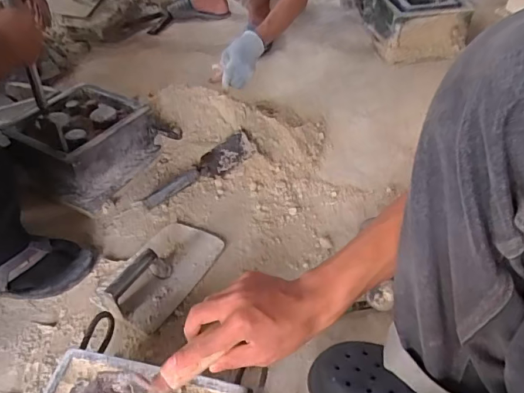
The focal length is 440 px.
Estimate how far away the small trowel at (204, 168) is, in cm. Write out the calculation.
Edges: (149, 210), (250, 136)
Actual size ≈ 26.8 cm
Apparent size = √((250 - 149)² + (210 - 136)²) = 125 px
Depth = focal length × actual size / apparent size = 440 × 26.8 / 125 = 94.3 cm
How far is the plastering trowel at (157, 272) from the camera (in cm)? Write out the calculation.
Edges: (202, 229), (122, 320)
Actual size ≈ 21.0 cm
Apparent size = √((202 - 122)² + (320 - 229)²) = 121 px
Depth = focal length × actual size / apparent size = 440 × 21.0 / 121 = 76.4 cm
